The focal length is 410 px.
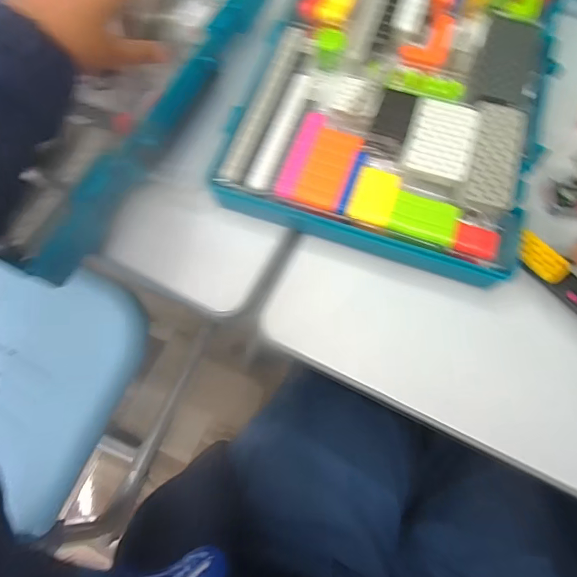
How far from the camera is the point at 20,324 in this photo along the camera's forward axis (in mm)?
577

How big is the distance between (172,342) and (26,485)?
17.25 inches

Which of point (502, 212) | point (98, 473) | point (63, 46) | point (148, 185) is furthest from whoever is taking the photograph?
point (98, 473)

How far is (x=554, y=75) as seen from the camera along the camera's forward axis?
360 millimetres

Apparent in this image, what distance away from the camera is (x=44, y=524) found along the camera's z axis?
0.561 m

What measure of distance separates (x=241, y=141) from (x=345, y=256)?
132 mm

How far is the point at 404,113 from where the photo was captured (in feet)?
1.139

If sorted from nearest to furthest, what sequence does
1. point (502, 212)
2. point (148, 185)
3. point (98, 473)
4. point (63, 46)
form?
point (63, 46) < point (502, 212) < point (148, 185) < point (98, 473)

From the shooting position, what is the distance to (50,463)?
22.31 inches

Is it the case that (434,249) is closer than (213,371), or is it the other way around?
(434,249)

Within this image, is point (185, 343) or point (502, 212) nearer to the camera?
point (502, 212)

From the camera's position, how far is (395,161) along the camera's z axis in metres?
0.338

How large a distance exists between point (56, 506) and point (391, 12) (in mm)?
700

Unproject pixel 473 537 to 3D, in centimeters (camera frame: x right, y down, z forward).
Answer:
(19.0, 25.2, 43.1)

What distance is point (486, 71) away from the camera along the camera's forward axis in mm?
361

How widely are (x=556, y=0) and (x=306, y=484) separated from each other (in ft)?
1.779

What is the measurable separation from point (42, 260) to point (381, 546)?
0.410 meters

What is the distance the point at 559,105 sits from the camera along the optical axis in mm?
383

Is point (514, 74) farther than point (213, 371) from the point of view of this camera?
No

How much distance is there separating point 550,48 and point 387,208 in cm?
24.2

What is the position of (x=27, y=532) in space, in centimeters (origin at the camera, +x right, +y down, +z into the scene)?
(-31.1, 29.0, 54.4)

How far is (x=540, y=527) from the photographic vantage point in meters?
0.412

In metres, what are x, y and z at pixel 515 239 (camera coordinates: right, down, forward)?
(0.183, -0.040, 0.320)
